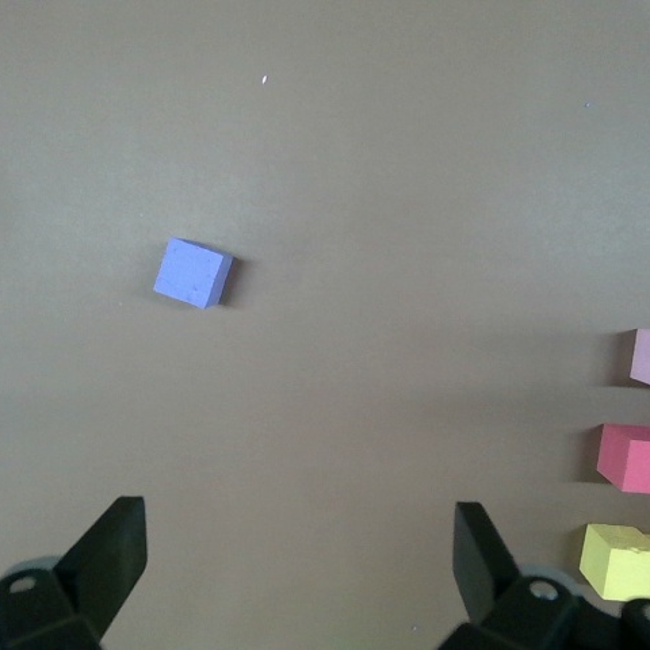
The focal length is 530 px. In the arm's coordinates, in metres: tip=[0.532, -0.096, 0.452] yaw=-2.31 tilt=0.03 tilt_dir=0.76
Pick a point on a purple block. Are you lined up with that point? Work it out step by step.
Purple block: pixel (194, 272)
Where the gripper would land: (336, 350)
Error right in the picture ≈ -0.147 m
Error up in the picture ≈ 0.092 m
Picture right, in the arm's axes = (cos(yaw), sin(yaw)) = (cos(-2.31), sin(-2.31)) = (-0.674, -0.739)
Picture up, in the arm's axes = (-sin(yaw), cos(yaw)) = (0.739, -0.674)
Move = error right × picture right + error up × picture up = -0.147 × (-0.674, -0.739) + 0.092 × (0.739, -0.674) = (0.167, 0.047) m
New position = tip + move = (0.532, -0.096) + (0.167, 0.047) = (0.699, -0.049) m
Length of the move = √(0.167² + 0.047²) = 0.173 m
Lined up (within 0.02 m)? 0.173 ≥ 0.02, so no
